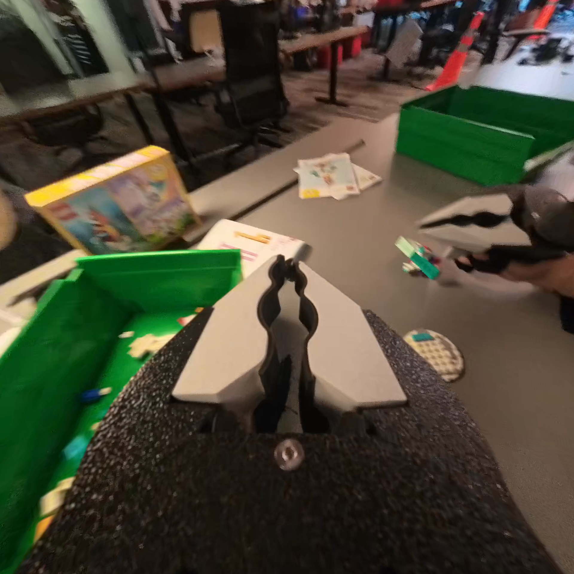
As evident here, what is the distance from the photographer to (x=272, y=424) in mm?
257

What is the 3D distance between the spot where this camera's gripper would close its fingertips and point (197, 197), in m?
0.498

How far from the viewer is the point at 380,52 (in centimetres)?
462.2

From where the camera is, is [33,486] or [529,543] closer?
[529,543]

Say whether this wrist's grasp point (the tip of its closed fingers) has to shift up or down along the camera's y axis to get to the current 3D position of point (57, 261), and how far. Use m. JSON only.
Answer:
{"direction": "up", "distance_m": 0.033}

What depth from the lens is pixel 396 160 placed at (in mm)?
592

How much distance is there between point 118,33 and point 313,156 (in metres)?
1.729

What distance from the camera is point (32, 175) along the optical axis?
246.6 centimetres

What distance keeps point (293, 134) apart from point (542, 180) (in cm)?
264.3

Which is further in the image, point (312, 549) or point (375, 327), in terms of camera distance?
point (375, 327)

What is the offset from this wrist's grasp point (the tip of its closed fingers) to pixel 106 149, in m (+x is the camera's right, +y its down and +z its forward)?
(-1.935, -1.465, 2.431)

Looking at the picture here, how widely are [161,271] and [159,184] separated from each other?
18.2 centimetres

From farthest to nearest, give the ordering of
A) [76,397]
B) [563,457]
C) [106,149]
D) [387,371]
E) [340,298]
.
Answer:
[106,149], [76,397], [563,457], [340,298], [387,371]

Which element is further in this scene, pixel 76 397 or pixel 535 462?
pixel 76 397

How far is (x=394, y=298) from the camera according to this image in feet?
1.129

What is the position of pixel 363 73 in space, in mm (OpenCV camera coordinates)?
(1283, -3597, 4061)

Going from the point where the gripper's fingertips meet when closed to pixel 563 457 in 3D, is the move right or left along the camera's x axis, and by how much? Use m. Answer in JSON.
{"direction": "right", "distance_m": 0.252}

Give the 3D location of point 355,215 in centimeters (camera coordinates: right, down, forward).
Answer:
(13.3, -13.9, 46.9)

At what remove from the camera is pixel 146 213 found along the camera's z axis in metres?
0.405

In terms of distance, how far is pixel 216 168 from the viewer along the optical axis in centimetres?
224.9

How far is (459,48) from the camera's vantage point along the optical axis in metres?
2.645

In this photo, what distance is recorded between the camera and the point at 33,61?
1.917 metres

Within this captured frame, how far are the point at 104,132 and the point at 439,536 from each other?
4.401 m

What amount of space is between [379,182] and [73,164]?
3010mm

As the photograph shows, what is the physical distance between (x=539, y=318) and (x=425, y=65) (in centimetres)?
544.7

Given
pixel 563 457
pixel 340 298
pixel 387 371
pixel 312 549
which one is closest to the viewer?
pixel 312 549

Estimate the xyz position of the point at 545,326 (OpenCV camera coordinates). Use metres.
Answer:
(0.321, 0.049, 0.299)
